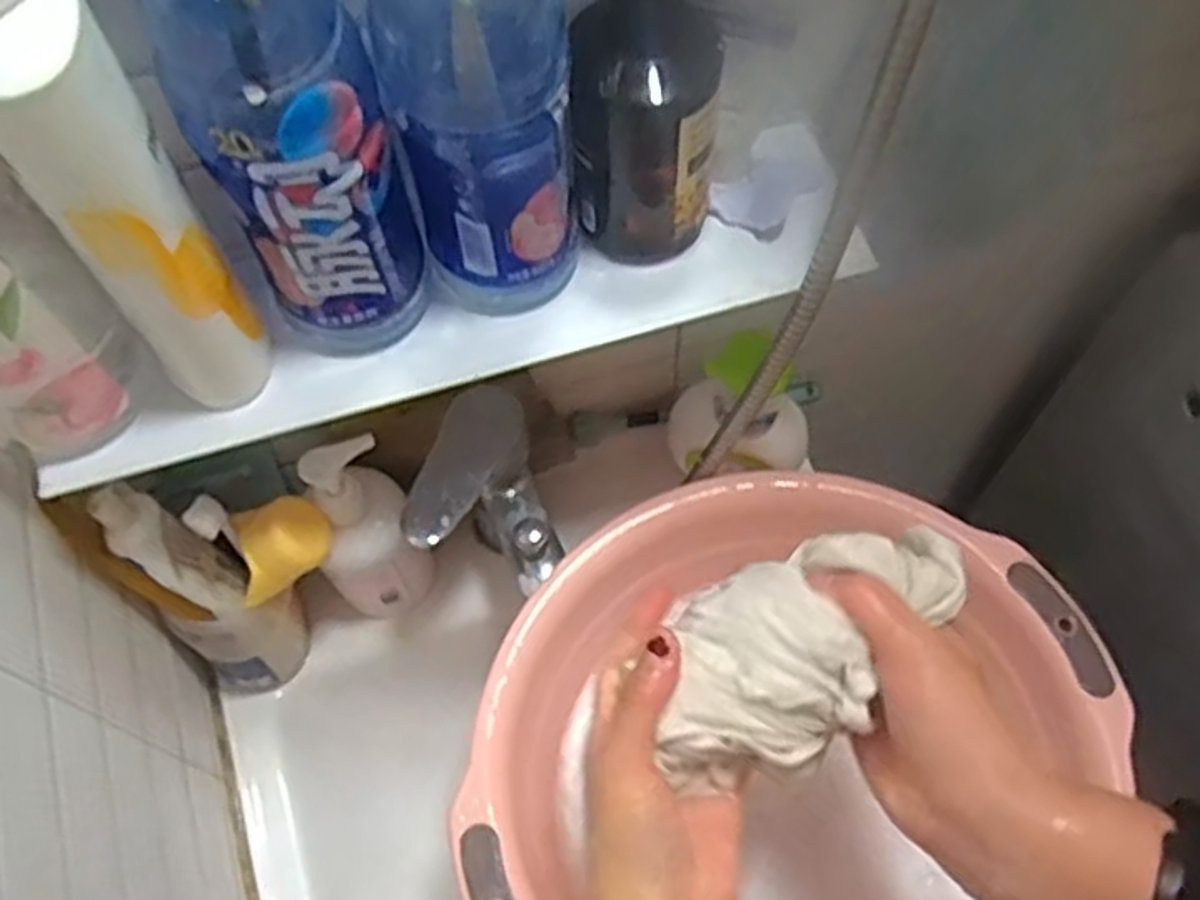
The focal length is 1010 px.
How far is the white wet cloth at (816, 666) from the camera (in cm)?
42.9
